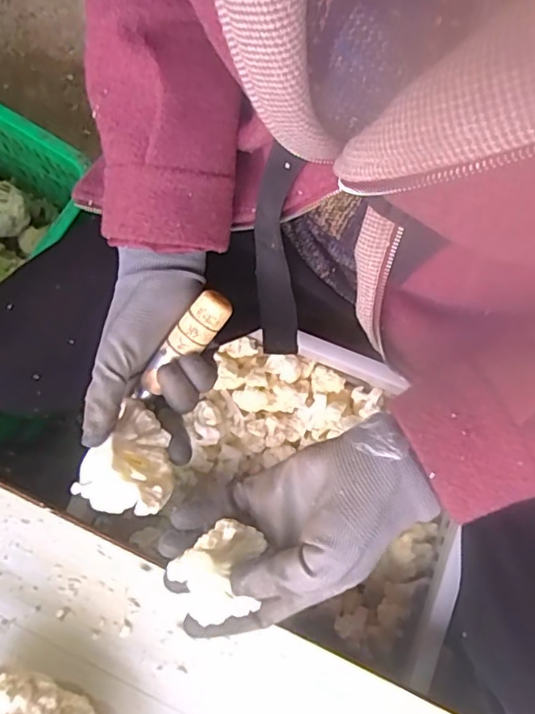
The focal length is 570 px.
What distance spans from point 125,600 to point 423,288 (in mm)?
325

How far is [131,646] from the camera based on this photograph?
446 mm

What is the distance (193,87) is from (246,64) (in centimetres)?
15.4

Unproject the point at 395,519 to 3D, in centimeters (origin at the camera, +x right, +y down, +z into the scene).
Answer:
(6.9, 8.6, 30.3)

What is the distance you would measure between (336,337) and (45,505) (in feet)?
0.957

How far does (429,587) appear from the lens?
547 millimetres

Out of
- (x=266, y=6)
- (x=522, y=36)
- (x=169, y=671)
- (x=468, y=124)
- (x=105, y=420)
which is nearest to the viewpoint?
(x=522, y=36)

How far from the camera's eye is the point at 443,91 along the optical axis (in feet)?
0.539

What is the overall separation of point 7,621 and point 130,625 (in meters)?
0.095

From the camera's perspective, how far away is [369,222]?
338mm

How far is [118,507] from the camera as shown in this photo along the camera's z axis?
40.6cm

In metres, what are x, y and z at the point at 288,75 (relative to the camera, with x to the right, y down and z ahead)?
(0.009, -0.111, 0.216)

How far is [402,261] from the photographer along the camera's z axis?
342 mm

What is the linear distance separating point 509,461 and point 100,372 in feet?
0.863

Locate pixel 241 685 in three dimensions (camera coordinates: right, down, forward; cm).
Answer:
(-1.7, 24.1, 43.6)

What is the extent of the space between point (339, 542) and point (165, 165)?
260 millimetres

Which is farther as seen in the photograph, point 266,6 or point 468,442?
point 468,442

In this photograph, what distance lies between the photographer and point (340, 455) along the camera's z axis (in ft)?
1.056

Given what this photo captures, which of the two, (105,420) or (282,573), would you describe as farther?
(105,420)

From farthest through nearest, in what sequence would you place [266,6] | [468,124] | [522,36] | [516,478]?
[516,478]
[266,6]
[468,124]
[522,36]

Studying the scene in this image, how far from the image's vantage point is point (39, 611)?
0.458 m

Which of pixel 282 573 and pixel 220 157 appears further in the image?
pixel 220 157

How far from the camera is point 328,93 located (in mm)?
229
